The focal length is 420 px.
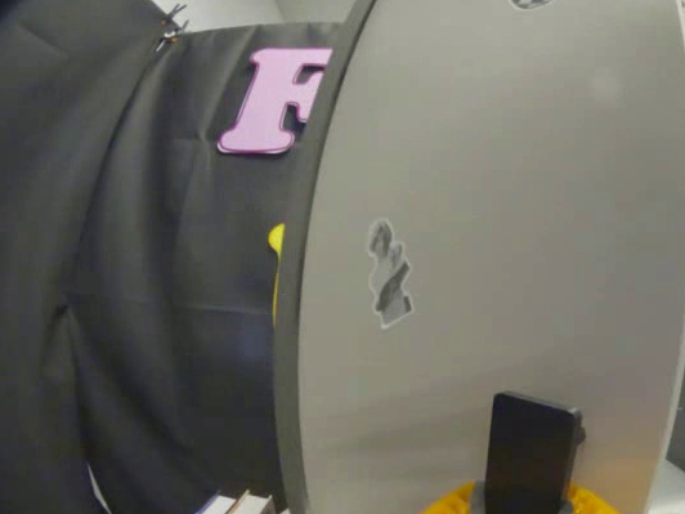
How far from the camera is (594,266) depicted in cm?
10.7

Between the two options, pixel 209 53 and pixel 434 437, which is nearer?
pixel 434 437

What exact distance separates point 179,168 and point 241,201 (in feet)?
0.48

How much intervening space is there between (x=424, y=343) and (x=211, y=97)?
710 millimetres

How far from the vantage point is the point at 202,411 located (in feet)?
2.06

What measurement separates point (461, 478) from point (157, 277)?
62.6 centimetres

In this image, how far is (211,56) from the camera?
2.323 ft

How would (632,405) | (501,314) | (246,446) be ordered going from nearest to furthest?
1. (632,405)
2. (501,314)
3. (246,446)

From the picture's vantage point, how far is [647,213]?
3.76 inches

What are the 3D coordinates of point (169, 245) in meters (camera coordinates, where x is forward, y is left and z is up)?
(0.653, 0.299, 0.026)

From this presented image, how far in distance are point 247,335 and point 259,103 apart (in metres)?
0.43

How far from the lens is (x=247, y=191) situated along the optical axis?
2.161 feet

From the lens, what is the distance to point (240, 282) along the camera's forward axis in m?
0.65

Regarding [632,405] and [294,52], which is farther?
[294,52]

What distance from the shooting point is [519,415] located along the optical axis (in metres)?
0.11

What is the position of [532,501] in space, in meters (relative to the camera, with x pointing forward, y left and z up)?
(0.096, -0.050, -0.086)

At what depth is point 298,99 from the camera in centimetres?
67.5

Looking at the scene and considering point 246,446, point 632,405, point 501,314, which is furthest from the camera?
point 246,446

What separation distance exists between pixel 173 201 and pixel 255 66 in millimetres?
303

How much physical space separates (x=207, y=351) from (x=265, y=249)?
0.21 meters

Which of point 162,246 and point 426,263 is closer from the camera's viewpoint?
point 426,263

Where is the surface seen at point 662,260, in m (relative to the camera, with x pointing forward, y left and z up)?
(0.090, -0.088, 0.000)

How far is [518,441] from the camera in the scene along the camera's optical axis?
10.7cm
